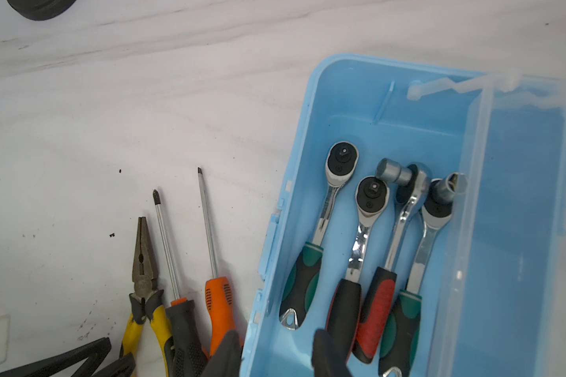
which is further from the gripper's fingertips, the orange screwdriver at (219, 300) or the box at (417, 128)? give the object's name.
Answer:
box
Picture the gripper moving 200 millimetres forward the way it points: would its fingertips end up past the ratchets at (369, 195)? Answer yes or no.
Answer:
Yes
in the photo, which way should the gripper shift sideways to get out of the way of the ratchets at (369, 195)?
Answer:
left
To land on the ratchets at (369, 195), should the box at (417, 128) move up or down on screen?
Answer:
down
